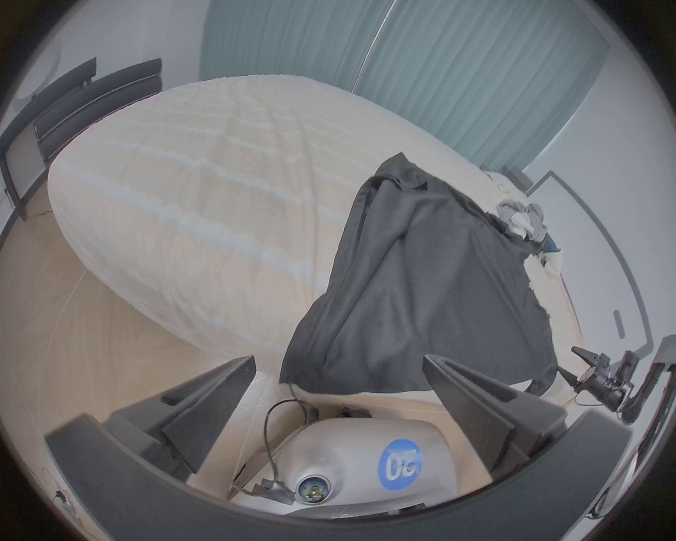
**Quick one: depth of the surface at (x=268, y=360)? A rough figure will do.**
0.16 m

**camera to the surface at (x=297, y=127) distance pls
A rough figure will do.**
0.27 m

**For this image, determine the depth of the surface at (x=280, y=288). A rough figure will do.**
0.14 m

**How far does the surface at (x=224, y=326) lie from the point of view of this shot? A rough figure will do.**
0.14 m

